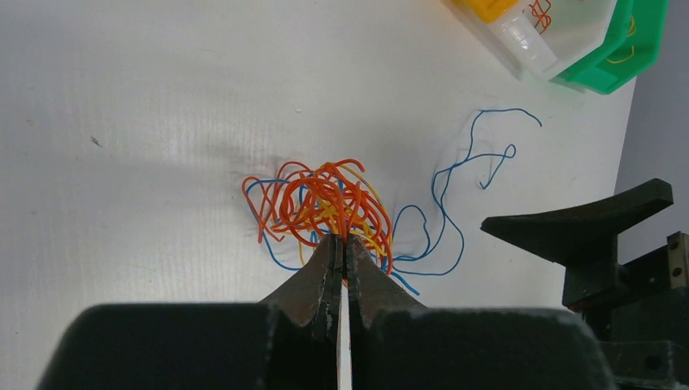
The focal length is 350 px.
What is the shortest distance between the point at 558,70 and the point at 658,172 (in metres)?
0.41

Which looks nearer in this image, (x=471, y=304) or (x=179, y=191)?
(x=179, y=191)

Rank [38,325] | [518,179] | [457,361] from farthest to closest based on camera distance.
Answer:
[518,179] > [38,325] > [457,361]

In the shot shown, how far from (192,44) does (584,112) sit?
22.04 inches

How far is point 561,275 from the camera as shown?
1.974 ft

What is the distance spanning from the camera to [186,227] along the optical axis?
0.25 m

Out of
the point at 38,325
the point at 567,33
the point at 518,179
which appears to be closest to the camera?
the point at 38,325

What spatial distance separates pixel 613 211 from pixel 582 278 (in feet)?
0.19

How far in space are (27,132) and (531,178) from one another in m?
0.52

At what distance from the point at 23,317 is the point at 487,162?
0.43 m

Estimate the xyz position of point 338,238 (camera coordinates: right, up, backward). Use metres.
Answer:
(-0.003, -0.017, -0.137)

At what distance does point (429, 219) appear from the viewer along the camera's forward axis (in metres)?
0.39

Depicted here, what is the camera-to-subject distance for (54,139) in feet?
0.67

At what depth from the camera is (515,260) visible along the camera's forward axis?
506 millimetres

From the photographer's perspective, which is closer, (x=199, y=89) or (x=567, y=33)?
(x=199, y=89)

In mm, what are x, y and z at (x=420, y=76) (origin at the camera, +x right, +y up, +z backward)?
(72, 114, -349)

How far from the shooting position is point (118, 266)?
0.23 metres

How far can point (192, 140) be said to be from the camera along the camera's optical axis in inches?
9.58

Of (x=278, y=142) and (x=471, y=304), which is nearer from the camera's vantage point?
(x=278, y=142)

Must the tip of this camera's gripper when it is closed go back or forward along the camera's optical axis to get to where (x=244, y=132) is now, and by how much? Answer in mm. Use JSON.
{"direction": "forward", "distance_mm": 113}

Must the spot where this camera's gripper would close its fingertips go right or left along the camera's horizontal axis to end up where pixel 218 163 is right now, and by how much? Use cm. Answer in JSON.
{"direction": "left", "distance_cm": 8.9}

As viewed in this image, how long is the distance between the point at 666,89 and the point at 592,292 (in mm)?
620

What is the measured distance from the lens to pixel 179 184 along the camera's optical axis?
0.24m

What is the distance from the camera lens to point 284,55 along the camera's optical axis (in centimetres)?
27.0

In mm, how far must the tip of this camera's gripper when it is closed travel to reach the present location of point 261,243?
150

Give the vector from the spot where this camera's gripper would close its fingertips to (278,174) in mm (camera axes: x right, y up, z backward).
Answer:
(-52, 34, -133)

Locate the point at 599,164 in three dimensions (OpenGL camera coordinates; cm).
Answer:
(43.6, 5.1, -61.1)
